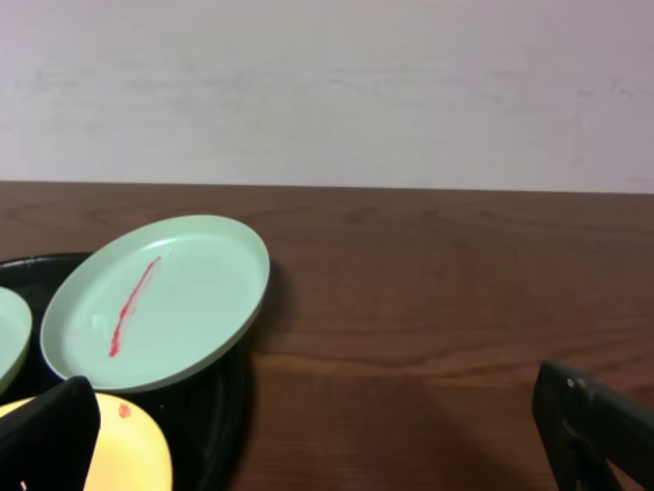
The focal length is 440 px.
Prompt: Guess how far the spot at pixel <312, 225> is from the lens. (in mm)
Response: 521 mm.

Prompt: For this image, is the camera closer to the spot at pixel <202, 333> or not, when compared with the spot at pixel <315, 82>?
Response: Yes.

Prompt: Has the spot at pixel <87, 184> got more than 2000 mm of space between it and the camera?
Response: No.

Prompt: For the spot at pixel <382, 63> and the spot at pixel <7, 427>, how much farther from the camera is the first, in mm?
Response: 458 mm.

